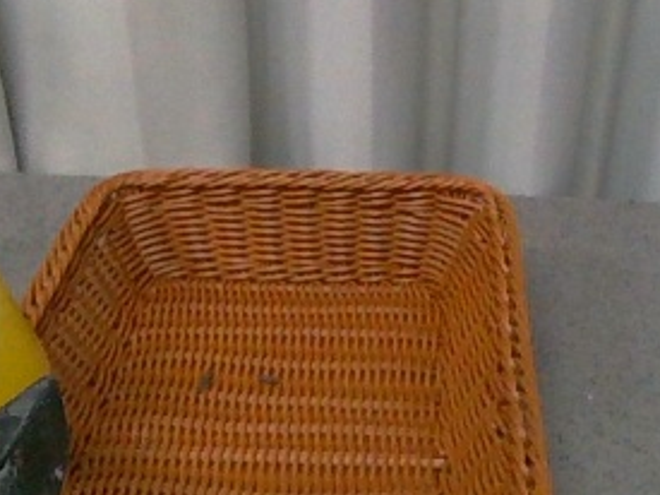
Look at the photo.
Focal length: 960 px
Checking the spot at pixel (x=630, y=258) against the spot at pixel (x=75, y=421), the farther from the camera turns out to be the spot at pixel (x=630, y=258).
Behind the spot at pixel (x=99, y=431), at a greater camera distance, sits the spot at pixel (x=411, y=32), by 0.167 metres.
Ranking the spot at pixel (x=195, y=260) and the spot at pixel (x=649, y=409) by depth, the farther comes out as the spot at pixel (x=195, y=260).
Relative to the camera, the spot at pixel (x=123, y=203) sits at a depth of 0.567 metres.
